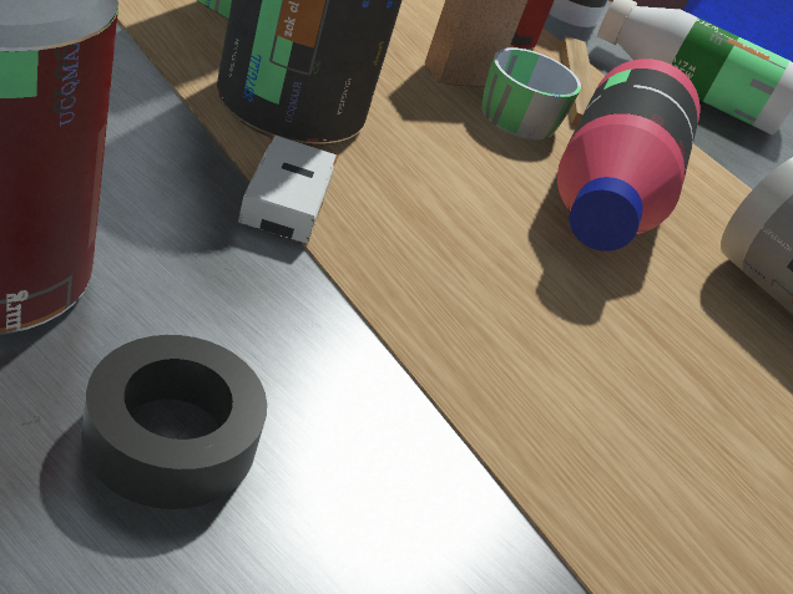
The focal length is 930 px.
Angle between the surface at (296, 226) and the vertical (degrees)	0
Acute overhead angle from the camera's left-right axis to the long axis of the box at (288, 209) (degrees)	82
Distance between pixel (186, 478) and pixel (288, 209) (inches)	5.4
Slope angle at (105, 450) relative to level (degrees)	89
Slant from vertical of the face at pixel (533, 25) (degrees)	1
